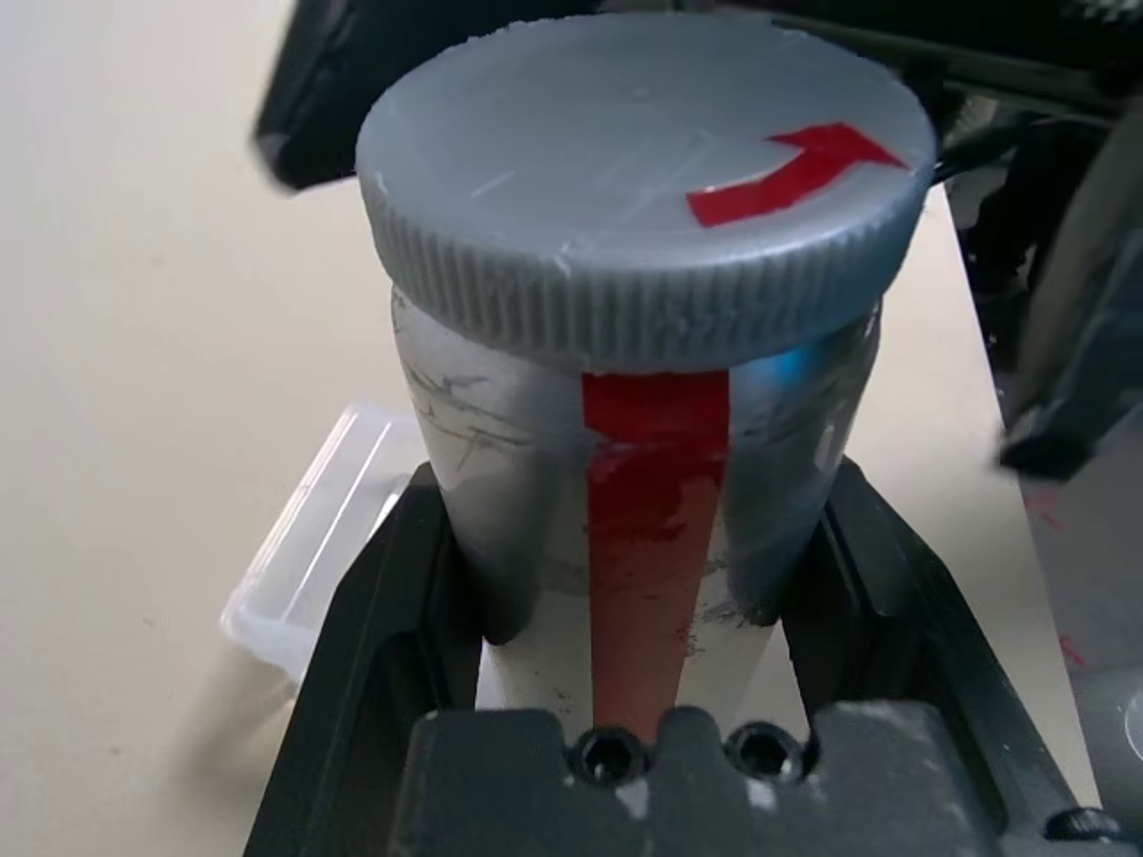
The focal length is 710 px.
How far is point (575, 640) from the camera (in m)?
0.09
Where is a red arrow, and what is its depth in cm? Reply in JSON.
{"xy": [831, 147], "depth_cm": 5.8}
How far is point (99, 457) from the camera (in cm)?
26.9
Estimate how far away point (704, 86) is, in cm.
6.6
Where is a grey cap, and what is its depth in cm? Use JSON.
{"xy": [600, 191], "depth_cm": 5.7}
